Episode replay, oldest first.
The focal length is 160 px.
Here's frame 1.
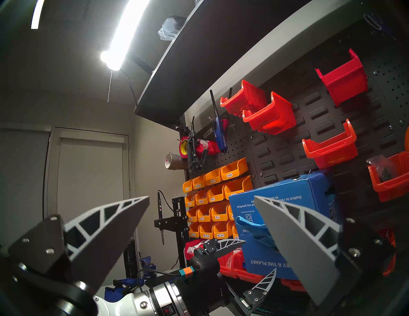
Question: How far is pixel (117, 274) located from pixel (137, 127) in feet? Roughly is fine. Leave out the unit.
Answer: 7

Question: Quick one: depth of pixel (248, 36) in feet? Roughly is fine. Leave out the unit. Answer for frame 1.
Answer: 2

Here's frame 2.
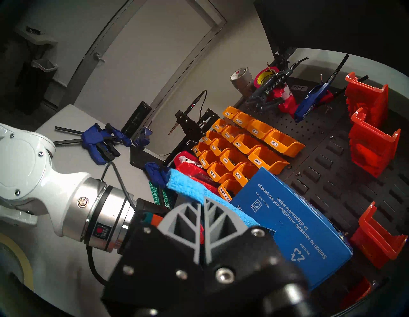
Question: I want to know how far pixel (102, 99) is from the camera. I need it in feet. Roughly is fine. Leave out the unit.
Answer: 6

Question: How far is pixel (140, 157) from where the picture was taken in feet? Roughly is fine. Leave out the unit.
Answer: 2

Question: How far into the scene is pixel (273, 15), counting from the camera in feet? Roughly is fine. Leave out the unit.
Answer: 2

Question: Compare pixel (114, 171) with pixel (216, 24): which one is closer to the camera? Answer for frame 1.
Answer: pixel (216, 24)

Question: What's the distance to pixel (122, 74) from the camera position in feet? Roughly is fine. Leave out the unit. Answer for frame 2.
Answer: 6

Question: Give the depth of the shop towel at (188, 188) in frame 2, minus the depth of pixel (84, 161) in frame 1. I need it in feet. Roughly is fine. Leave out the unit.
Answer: -6

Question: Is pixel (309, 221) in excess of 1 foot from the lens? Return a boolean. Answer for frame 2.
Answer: False

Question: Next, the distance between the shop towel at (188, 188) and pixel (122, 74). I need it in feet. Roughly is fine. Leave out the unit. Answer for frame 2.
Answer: 7

